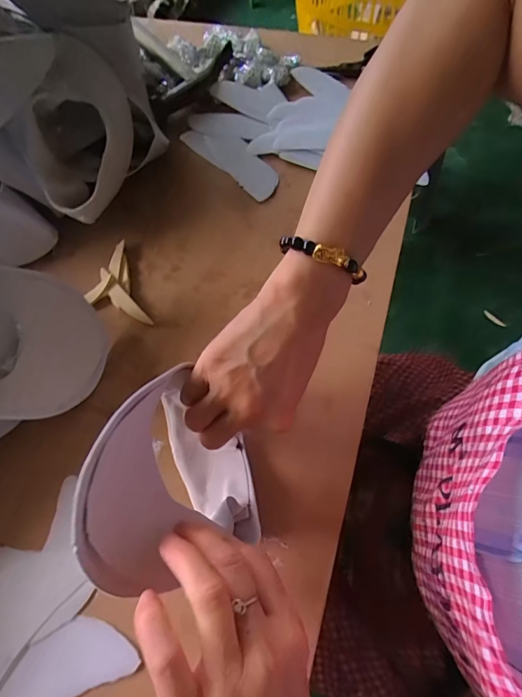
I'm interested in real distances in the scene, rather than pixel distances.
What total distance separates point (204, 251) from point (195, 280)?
0.121 feet

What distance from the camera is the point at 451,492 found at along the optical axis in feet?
0.79

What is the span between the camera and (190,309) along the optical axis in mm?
384

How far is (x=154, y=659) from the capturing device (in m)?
0.16

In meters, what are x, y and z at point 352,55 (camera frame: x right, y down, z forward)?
(0.136, -0.435, 0.588)

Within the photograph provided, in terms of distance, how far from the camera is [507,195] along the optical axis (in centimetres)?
126.5

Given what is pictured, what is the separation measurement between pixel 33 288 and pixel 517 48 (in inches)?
14.81

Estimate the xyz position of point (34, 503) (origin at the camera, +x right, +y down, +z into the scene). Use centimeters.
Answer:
(-17.7, 12.1, 31.0)

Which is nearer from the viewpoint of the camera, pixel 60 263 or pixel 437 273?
pixel 60 263

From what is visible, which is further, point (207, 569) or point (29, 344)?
point (29, 344)

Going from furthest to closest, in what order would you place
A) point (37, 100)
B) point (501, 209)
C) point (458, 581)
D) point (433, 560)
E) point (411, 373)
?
1. point (501, 209)
2. point (411, 373)
3. point (37, 100)
4. point (433, 560)
5. point (458, 581)

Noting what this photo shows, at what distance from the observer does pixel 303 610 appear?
264mm

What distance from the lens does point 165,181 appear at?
0.46 metres

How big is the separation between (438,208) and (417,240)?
145 millimetres

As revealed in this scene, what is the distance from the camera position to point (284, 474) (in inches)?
12.01

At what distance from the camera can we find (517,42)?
0.782ft

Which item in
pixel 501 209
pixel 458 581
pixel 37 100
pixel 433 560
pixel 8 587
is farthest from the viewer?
pixel 501 209

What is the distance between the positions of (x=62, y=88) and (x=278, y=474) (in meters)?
0.40

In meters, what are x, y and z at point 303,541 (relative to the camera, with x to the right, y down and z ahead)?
(0.030, 0.139, 0.286)

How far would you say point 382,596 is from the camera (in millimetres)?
377

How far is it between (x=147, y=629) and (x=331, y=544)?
0.16 meters

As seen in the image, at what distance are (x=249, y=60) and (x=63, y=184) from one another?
32.3cm
